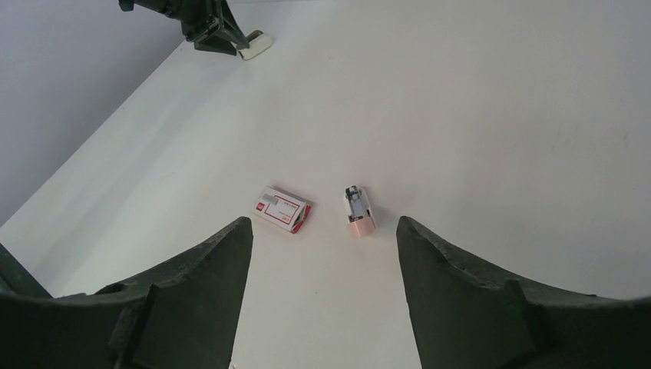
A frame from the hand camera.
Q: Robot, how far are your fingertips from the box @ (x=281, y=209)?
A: 0.253 metres
